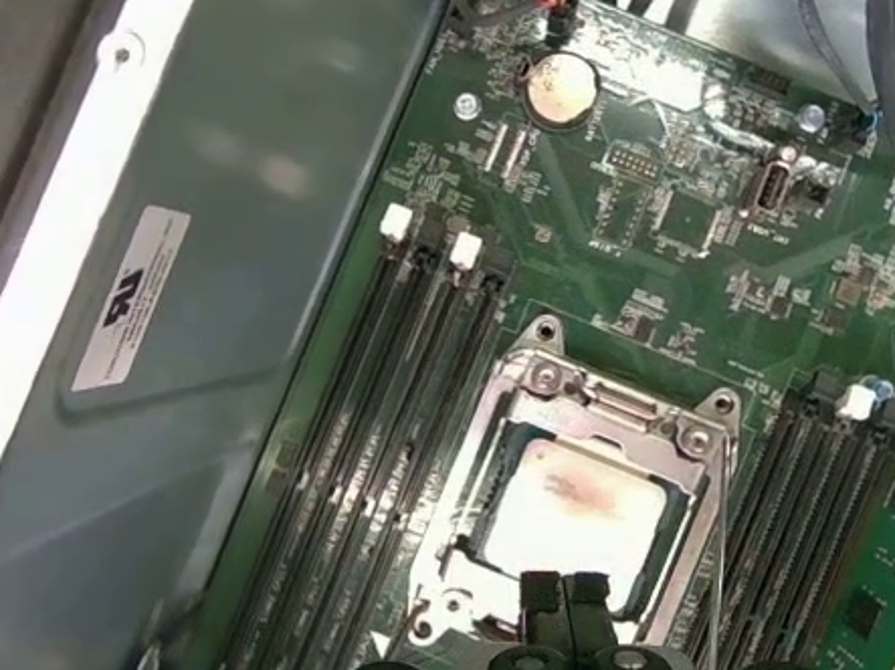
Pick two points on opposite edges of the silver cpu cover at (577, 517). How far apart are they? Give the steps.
Real size ≈ 7.6 cm
Edges: (451, 467), (696, 566)
Size in pixels = √((696 − 451)² + (566 − 467)²) = 264 px
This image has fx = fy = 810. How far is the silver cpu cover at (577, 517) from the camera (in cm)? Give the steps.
Depth = focal length × real size ÷ size in pixels = 810 × 7.6 ÷ 264 = 23.3 cm
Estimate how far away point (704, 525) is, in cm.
23.0
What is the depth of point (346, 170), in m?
0.21
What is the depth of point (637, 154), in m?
0.23
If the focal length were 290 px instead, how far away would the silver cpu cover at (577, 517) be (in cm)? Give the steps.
Depth = focal length × real size ÷ size in pixels = 290 × 7.6 ÷ 264 = 8.3 cm
